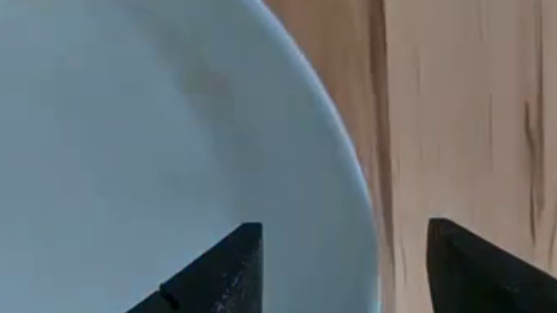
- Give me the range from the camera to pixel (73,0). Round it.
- 5 in
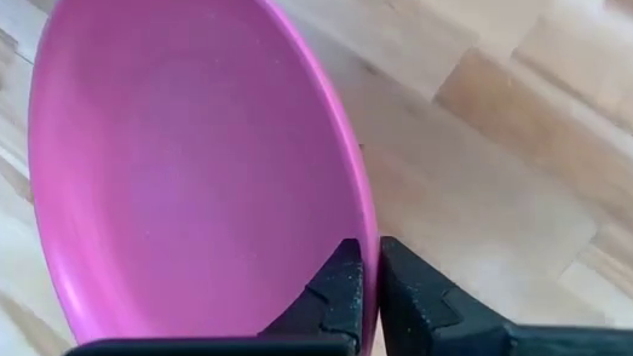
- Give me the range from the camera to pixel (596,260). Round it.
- 8 in
